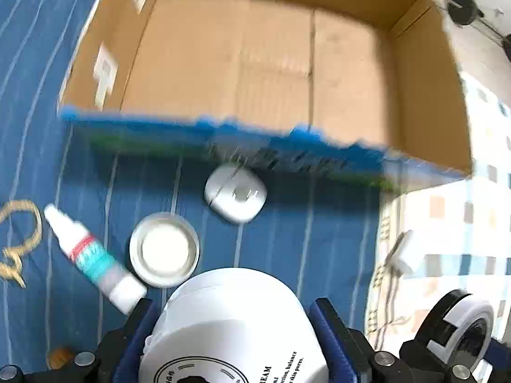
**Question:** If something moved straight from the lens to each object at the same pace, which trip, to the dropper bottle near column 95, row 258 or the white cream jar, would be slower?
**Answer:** The dropper bottle

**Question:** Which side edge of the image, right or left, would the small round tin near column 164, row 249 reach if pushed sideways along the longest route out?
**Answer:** Right

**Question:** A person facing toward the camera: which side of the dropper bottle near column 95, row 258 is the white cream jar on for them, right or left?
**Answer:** Left

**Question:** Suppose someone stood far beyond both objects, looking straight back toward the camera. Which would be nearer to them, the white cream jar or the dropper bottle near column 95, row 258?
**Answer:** The dropper bottle

